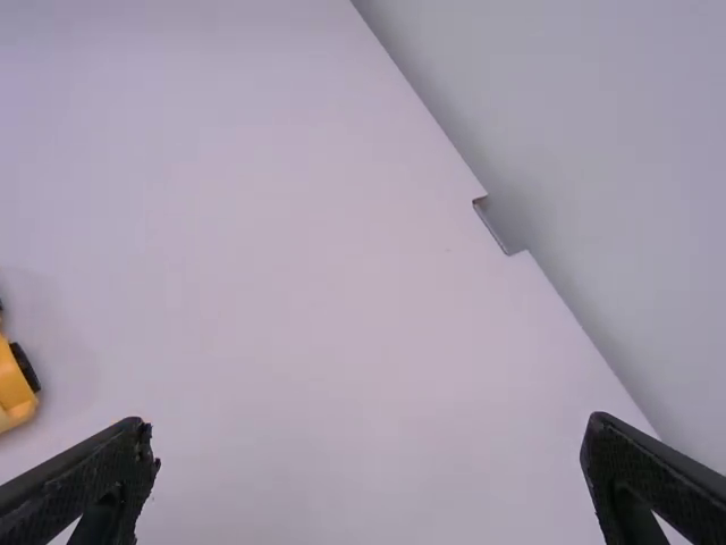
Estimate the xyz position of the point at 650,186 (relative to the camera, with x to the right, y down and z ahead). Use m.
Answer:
(0.232, -0.074, 0.358)

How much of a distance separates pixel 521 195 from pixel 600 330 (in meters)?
0.152

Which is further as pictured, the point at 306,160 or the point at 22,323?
the point at 306,160

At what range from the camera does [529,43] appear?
401 millimetres

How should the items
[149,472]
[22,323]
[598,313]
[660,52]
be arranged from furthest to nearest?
[598,313], [660,52], [22,323], [149,472]

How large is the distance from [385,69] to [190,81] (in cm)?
21.3

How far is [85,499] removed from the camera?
7.4cm

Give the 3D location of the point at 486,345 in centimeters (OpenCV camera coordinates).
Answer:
(9.7, 5.4, 35.3)

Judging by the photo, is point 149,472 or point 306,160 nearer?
point 149,472

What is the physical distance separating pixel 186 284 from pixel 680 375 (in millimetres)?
405

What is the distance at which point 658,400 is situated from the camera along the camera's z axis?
399mm

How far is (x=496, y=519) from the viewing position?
28.7cm

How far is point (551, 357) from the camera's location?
377 millimetres

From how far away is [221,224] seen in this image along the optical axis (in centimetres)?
31.1

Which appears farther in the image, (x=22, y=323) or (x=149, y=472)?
(x=22, y=323)

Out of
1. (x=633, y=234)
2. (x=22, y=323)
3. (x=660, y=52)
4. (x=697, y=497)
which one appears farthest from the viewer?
(x=633, y=234)

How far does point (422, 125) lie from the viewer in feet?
1.513

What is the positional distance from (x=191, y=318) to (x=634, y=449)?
248 millimetres

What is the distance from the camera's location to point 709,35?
0.303 metres

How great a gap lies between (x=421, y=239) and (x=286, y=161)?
0.424 ft

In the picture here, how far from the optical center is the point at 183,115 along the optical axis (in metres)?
0.343

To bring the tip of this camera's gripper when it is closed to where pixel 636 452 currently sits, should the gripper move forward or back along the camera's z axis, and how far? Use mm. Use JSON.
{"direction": "back", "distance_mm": 19}

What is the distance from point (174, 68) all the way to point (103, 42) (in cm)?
5.3

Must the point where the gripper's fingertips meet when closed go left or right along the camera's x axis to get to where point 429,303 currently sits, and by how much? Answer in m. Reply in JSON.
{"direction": "right", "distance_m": 0.050}

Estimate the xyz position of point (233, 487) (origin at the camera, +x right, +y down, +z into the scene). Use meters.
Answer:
(-0.071, 0.113, 0.238)

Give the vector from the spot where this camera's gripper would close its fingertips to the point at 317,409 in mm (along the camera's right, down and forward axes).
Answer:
(-30, 47, 180)

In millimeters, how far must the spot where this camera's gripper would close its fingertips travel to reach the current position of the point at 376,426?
200
